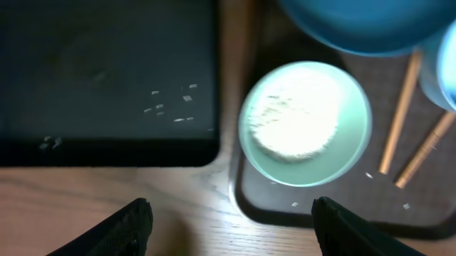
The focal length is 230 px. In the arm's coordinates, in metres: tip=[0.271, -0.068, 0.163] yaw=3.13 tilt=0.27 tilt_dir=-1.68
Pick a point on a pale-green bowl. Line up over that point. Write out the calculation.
Pale-green bowl: pixel (311, 173)
Going straight down, the gripper lands at: (224, 129)
Gap right in the picture ≈ 0.090 m
Gap up in the picture ≈ -0.040 m
Picture right, in the arm's axes = (cos(yaw), sin(yaw)) = (cos(3.13), sin(3.13)) = (-1.000, 0.012)
Picture up, in the arm's axes = (-sin(yaw), cos(yaw)) = (-0.012, -1.000)
Move = gap right × picture right + gap up × picture up = 0.090 × (-1.000, 0.012) + (-0.040) × (-0.012, -1.000) = (-0.090, 0.041) m
Target = tip + move = (0.271, -0.068) + (-0.090, 0.041) = (0.181, -0.027) m
Length of the move = √((-0.090)² + 0.041²) = 0.099 m
Lined up to begin with (within 0.02 m)? 0.099 ≥ 0.02, so no
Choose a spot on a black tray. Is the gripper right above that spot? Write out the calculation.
Black tray: pixel (410, 212)
Going straight down, the gripper lands at: (224, 129)
Gap right in the picture ≈ 0.233 m
Gap up in the picture ≈ -0.105 m
Picture right, in the arm's axes = (cos(yaw), sin(yaw)) = (cos(3.13), sin(3.13)) = (-1.000, 0.012)
Picture up, in the arm's axes = (-sin(yaw), cos(yaw)) = (-0.012, -1.000)
Move = gap right × picture right + gap up × picture up = 0.233 × (-1.000, 0.012) + (-0.105) × (-0.012, -1.000) = (-0.232, 0.108) m
Target = tip + move = (0.271, -0.068) + (-0.232, 0.108) = (0.039, 0.040) m
Length of the move = √((-0.232)² + 0.108²) = 0.256 m
Lined up (within 0.02 m)? 0.256 ≥ 0.02, so no
